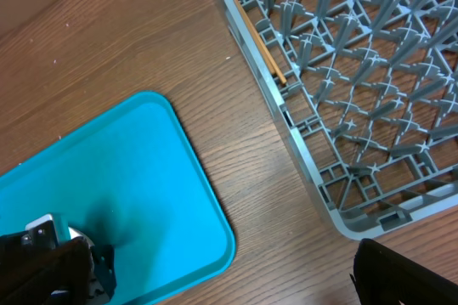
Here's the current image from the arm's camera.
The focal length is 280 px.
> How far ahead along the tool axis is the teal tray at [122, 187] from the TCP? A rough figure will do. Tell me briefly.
Around 0.31 m to go.
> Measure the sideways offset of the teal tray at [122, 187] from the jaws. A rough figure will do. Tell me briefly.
Close to 0.16 m to the left.
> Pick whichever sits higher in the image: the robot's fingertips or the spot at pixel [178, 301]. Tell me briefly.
In the image, the robot's fingertips appear higher than the spot at pixel [178, 301].
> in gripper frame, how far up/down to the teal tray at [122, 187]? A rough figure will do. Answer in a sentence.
Move 0.17 m down.
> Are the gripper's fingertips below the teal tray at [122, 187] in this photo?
Yes.
